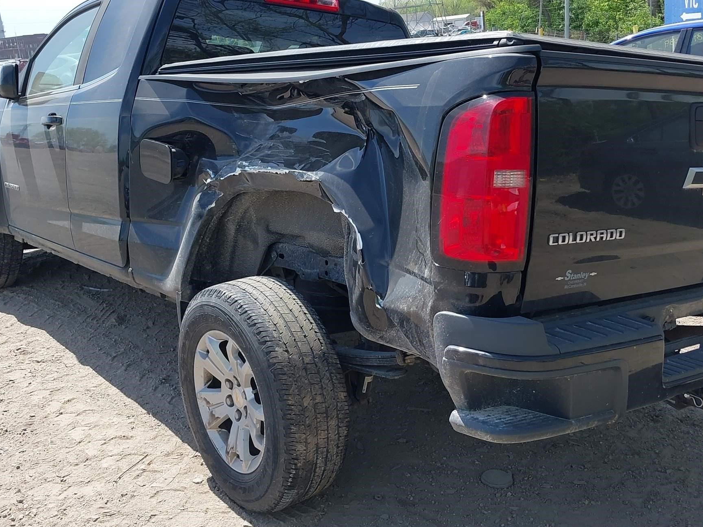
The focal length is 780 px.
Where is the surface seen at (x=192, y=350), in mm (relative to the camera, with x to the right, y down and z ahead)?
(-625, 339, 3100)

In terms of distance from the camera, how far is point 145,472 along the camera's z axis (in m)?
3.28

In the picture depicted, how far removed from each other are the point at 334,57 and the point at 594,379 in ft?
4.39

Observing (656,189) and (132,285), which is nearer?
(656,189)

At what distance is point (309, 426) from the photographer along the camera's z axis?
265 centimetres

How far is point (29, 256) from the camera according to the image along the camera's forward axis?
21.1 ft

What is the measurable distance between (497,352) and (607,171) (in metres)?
0.65

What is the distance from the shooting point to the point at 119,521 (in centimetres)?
295

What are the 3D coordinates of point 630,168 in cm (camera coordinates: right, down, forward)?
(85, -29, 235)

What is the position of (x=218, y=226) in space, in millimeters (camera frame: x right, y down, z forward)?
(-557, -159, 3291)

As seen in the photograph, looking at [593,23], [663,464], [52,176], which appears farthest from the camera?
[593,23]

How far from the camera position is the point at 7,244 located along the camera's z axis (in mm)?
5512

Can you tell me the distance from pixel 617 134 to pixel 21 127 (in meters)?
3.75

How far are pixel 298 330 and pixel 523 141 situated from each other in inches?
41.4

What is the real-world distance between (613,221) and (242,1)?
2.46 metres

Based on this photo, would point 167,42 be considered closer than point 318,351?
No

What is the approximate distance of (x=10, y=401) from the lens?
156 inches

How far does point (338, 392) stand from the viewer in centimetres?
270

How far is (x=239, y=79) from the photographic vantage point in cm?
295

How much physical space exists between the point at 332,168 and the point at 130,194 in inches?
57.2

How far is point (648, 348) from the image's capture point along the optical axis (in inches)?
90.9

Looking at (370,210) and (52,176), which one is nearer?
(370,210)

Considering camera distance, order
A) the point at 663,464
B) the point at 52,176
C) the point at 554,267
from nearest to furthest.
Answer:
the point at 554,267, the point at 663,464, the point at 52,176
